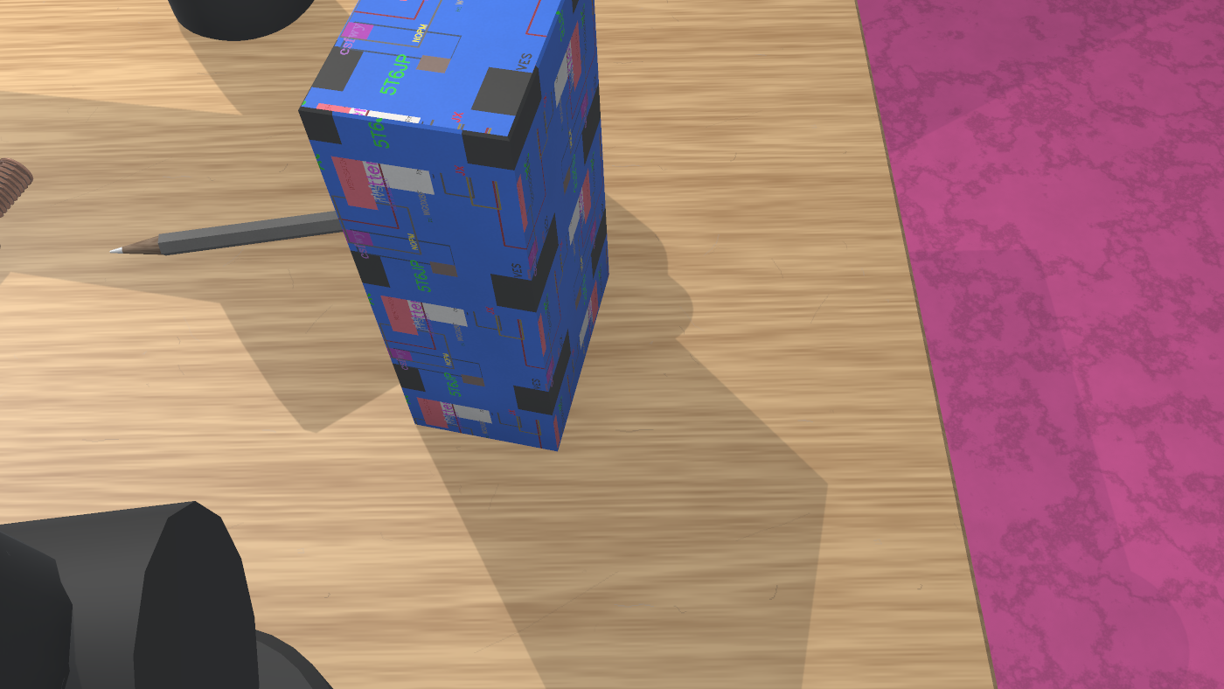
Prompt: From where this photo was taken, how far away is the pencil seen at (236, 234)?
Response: ~466 mm

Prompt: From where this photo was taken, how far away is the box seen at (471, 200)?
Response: ~294 mm

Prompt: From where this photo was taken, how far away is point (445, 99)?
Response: ~279 mm

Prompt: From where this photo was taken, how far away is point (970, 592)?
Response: ~374 mm

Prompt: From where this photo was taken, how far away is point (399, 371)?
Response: ~385 mm

